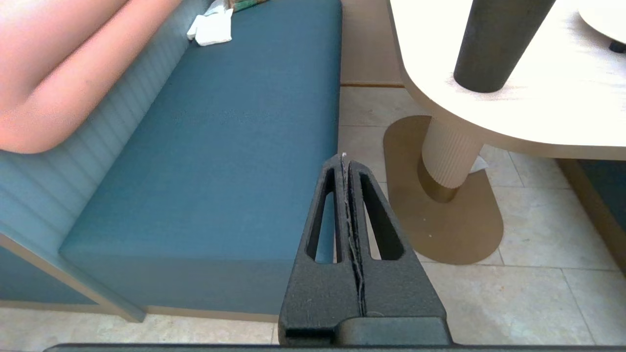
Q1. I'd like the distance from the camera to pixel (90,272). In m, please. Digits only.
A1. 0.681

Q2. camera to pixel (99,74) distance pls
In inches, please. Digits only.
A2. 24.9

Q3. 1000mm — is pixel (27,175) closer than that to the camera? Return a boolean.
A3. True

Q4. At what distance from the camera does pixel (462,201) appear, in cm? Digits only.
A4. 127.3

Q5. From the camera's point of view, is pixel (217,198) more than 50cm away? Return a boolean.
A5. True

